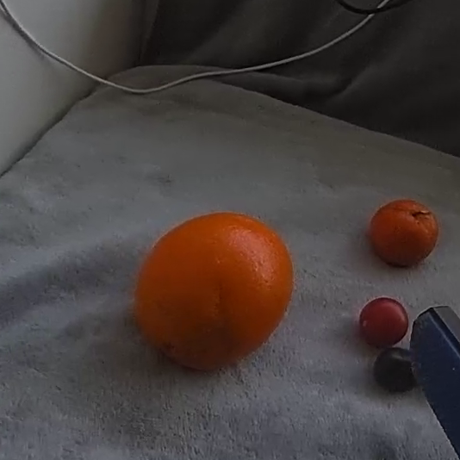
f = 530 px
From the camera's viewpoint, would 'go right of the large orange at (x=214, y=289)' be a good hint for finding the small mandarin at (x=401, y=231)?
Yes.
Does moving the small mandarin at (x=401, y=231) rightward, as the camera sees it, eat into the gap between it and the large orange at (x=214, y=289)?
No.
